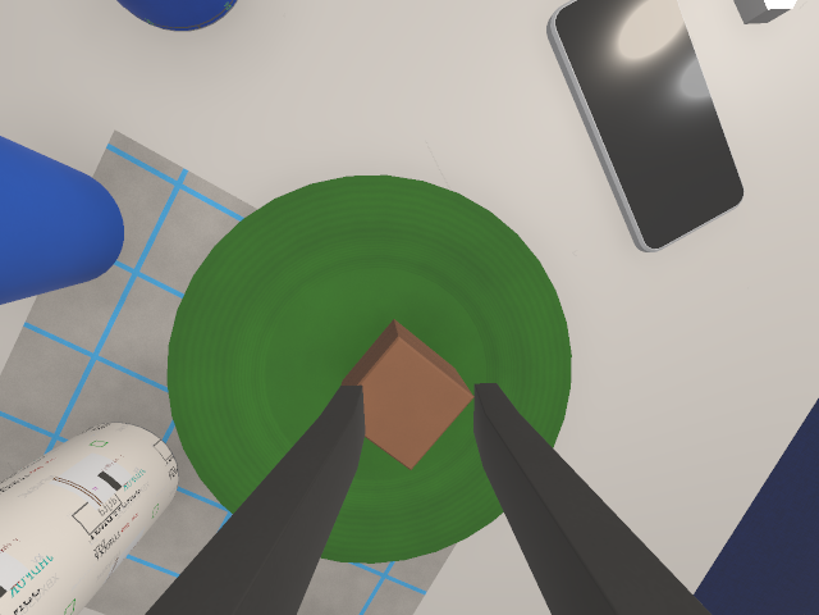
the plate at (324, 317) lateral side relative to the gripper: left
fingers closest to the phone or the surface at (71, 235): the surface at (71, 235)
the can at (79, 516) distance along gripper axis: 0.03 meters
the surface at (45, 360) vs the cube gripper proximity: the cube
